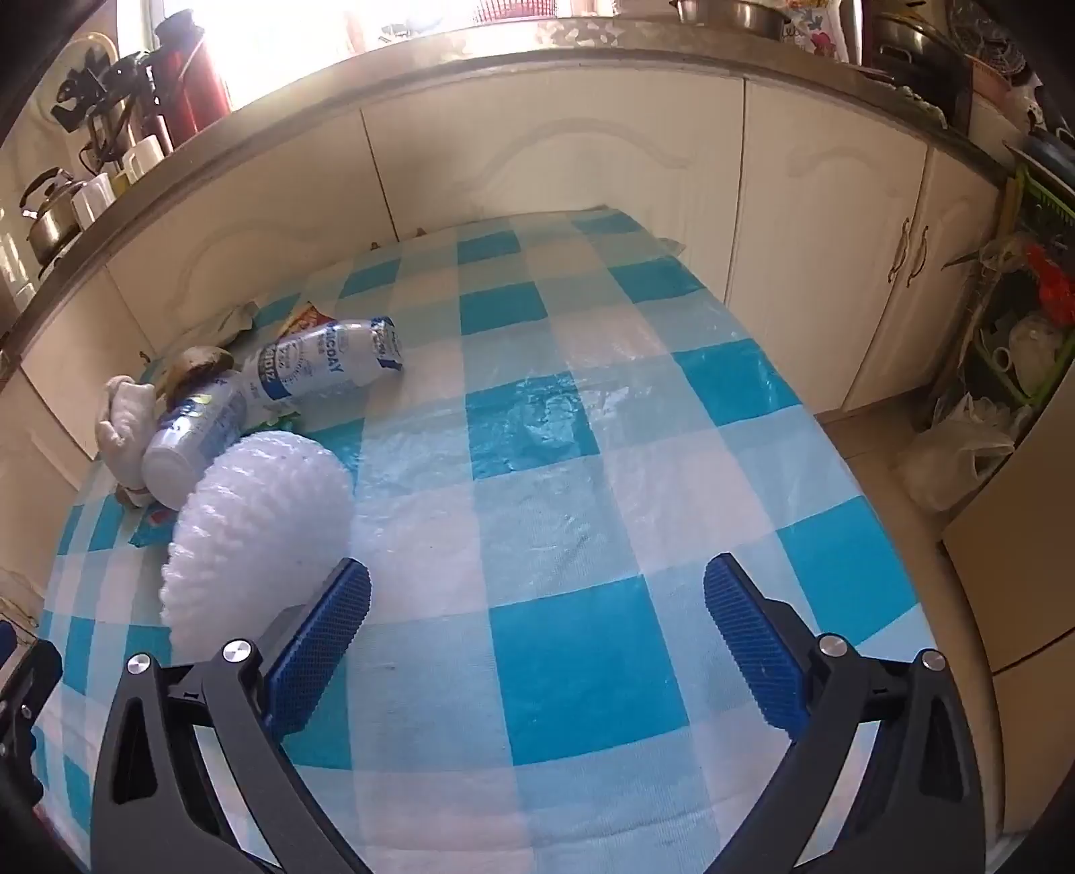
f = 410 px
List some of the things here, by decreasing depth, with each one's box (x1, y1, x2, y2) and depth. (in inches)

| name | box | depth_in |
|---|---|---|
| white plastic bottle | [242, 317, 402, 409] | 7.6 |
| white textured plastic bowl | [161, 432, 353, 664] | 4.3 |

